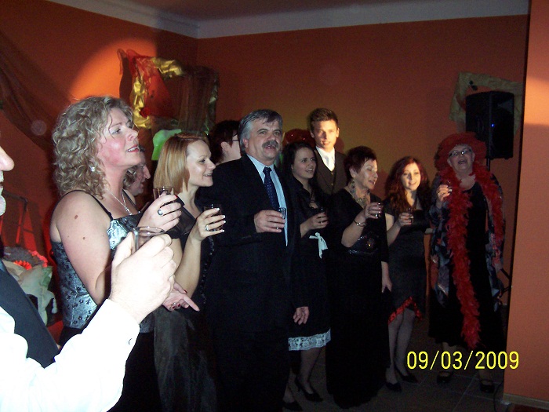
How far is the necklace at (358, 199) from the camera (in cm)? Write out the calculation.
Edges: (349, 183), (367, 203)
Actual size across the view ≈ 16.5 cm
Size in pixels = √((367 - 349)² + (203 - 183)²) = 27 px
Focal length ≈ 560 px
Depth = focal length × actual size / size in pixels = 560 × 16.5 / 27 = 342.2 cm
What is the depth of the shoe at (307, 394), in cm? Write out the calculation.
Edges: (295, 378), (319, 402)
Actual size across the view ≈ 22.0 cm
Size in pixels = √((319 - 295)² + (402 - 378)²) = 34 px
Depth = focal length × actual size / size in pixels = 560 × 22.0 / 34 = 362.4 cm
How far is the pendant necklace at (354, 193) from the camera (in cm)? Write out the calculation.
Edges: (349, 183), (367, 203)
Actual size across the view ≈ 16.5 cm
Size in pixels = √((367 - 349)² + (203 - 183)²) = 27 px
Depth = focal length × actual size / size in pixels = 560 × 16.5 / 27 = 342.2 cm
